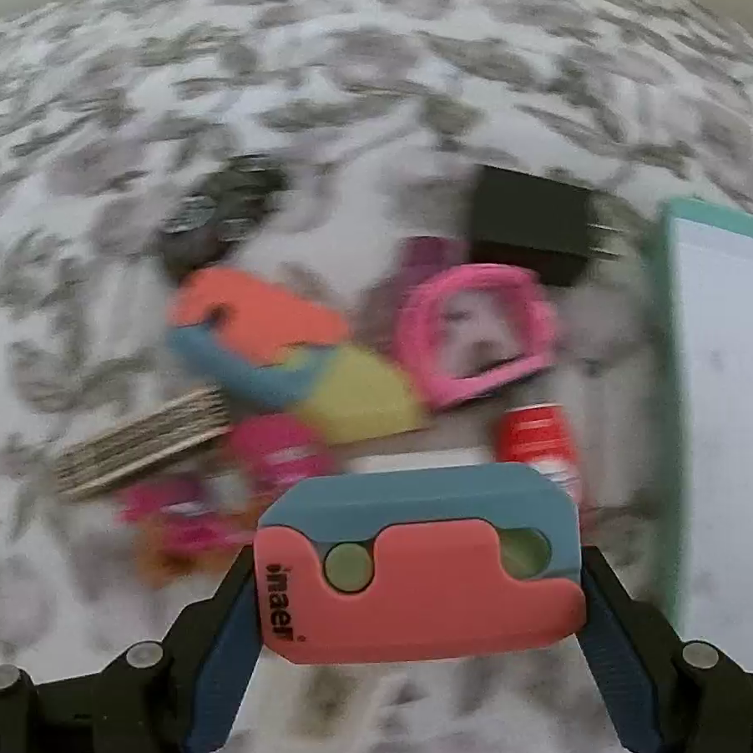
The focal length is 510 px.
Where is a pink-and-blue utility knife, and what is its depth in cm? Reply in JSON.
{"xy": [428, 583], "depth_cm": 9.9}
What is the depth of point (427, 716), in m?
0.168
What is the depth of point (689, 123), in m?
0.230
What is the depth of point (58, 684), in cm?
6.5
